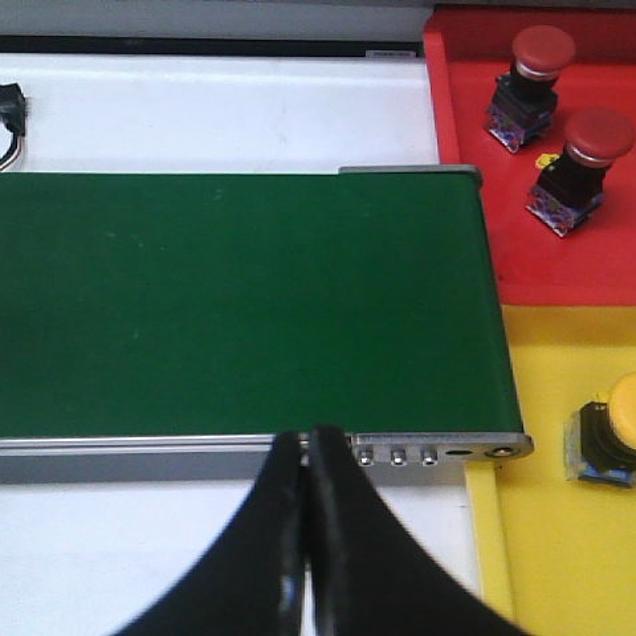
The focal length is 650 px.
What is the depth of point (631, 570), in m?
0.323
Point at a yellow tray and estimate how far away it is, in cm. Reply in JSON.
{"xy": [595, 559], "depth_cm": 32.6}
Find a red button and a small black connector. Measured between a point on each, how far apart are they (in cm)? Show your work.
Red button: pixel (545, 49), depth ≈ 39.6 cm
Small black connector: pixel (7, 96), depth ≈ 46.1 cm
Offset in the image plane ≈ 35.3 cm
Depth offset = 46.1 - 39.6 = 6.5 cm
Distance = sqrt(offset in the image plane^2 + depth offset^2) = sqrt(35.3^2 + 6.5^2) = 35.9 cm
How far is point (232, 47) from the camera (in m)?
0.511
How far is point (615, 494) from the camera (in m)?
0.341
